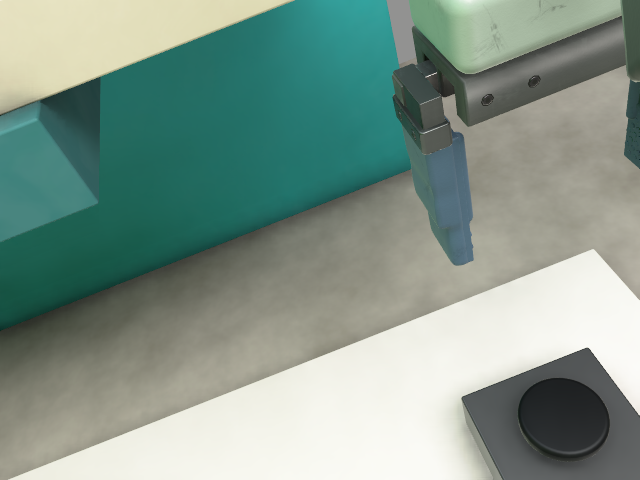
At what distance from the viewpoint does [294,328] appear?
2.388 ft

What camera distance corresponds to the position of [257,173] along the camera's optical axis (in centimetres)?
80.2

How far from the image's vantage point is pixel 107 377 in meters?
0.753

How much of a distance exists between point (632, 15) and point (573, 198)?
0.659 m

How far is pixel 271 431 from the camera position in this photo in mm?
602

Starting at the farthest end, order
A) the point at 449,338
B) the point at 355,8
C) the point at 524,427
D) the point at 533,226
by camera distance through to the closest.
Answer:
the point at 533,226 → the point at 355,8 → the point at 449,338 → the point at 524,427

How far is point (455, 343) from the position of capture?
24.21 inches

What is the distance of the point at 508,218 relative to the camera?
75.6 centimetres

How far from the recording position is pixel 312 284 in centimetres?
76.8

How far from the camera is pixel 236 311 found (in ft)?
2.530

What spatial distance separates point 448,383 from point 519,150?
1.293 ft

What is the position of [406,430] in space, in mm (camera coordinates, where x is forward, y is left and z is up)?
(566, -82, -180)

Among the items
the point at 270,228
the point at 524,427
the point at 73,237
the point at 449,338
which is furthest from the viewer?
the point at 270,228

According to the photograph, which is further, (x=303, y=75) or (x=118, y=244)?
(x=118, y=244)

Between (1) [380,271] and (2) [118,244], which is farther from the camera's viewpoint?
(2) [118,244]

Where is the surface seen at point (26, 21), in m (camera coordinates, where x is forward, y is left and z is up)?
(0.328, 0.161, 0.120)

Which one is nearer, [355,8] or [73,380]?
[355,8]

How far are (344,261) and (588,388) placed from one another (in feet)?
1.220

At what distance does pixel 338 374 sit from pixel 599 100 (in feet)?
1.851

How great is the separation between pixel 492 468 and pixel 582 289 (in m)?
0.224

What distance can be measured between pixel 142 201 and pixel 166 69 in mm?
188

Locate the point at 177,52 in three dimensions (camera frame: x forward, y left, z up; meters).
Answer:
(0.667, 0.159, 0.209)

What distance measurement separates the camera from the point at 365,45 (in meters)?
0.720
